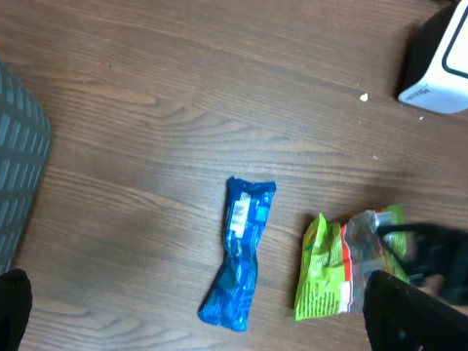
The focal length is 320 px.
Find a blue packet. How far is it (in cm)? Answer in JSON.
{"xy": [225, 307], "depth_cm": 38.2}
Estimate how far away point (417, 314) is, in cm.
6.8
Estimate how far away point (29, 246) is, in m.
0.395
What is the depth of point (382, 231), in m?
0.354
